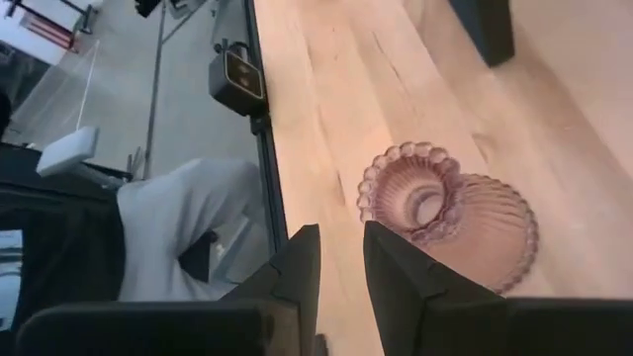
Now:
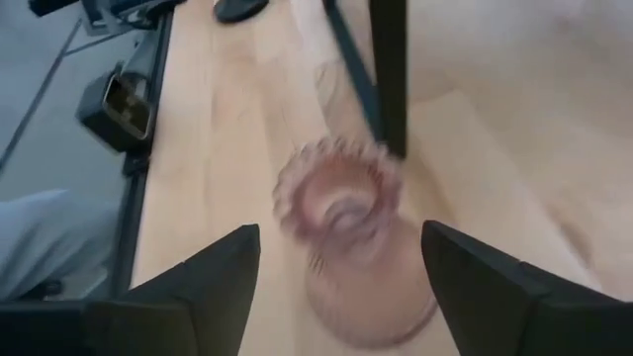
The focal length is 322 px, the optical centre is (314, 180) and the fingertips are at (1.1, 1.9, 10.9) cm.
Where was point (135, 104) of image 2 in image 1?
[248, 71]
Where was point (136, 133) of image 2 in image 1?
[254, 97]
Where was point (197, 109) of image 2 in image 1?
[296, 60]
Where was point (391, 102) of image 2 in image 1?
[490, 6]
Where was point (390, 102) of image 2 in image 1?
[489, 6]
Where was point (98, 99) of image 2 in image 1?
[222, 75]
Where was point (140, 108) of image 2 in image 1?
[252, 73]
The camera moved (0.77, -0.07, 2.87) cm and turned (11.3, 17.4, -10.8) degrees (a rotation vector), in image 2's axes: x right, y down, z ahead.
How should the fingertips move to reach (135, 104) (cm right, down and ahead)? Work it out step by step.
Match in image 1: (248, 71)
Lens distortion: small
With the camera's turn undone = (248, 71) rotated by (-11.3, -17.4, 10.8) degrees = (161, 110)
Shift in x = 161 - 135 = 26 px
Pixels from centre = 161 - 314 = -153 px
Depth = (focal length × move right - pixels from centre × move ahead) / shift = (322 × 0.77 - (-153) × 2.87) / 26 = (247.94 - (-439.11)) / 26 = 687.05 / 26 = 26.4 cm
Right of the camera = (x - centre x) × depth / focal length = (135 - 314) × 26.4 / 322 = -14.7 cm
Down from the camera = (y - centre y) × depth / focal length = (104 - 180) × 26.4 / 322 = -6.2 cm
Offset = (right, down, depth) - fingertips = (-14.7, -6.2, 26.4) - (1.1, 1.9, 10.9) = (-15.8, -8.1, 15.5) cm
Would closing now pinch that exact spot? no
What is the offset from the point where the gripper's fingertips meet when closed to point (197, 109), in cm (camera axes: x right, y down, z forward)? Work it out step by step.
Match in image 1: (296, 60)
Lens distortion: small
With the camera's turn undone = (296, 60) rotated by (-11.3, -17.4, 10.8) degrees = (215, 113)
Shift in x = 215 - 197 = 18 px
Pixels from centre = 215 - 314 = -99 px
Depth = (focal length × move right - pixels from centre × move ahead) / shift = (322 × 0.77 - (-99) × 2.87) / 18 = (247.94 - (-284.13)) / 18 = 532.07 / 18 = 29.6 cm
Right of the camera = (x - centre x) × depth / focal length = (197 - 314) × 29.6 / 322 = -10.8 cm
Down from the camera = (y - centre y) × depth / focal length = (109 - 180) × 29.6 / 322 = -6.5 cm
Offset = (right, down, depth) - fingertips = (-10.8, -6.5, 29.6) - (1.1, 1.9, 10.9) = (-11.9, -8.4, 18.7) cm
Would closing now pinch that exact spot? no
